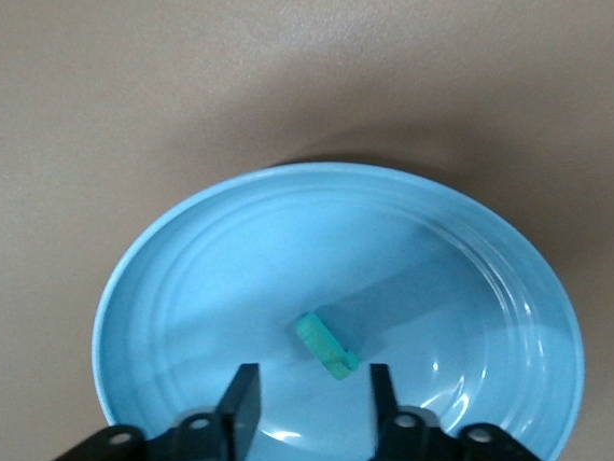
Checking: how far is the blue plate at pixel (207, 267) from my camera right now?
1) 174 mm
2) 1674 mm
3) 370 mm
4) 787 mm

1

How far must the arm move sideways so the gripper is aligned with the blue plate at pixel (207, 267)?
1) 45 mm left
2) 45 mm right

1

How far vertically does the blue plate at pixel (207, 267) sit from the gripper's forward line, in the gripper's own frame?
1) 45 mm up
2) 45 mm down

1

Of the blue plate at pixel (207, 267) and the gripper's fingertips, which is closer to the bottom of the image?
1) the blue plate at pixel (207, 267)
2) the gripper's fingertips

2

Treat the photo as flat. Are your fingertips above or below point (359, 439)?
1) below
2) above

2

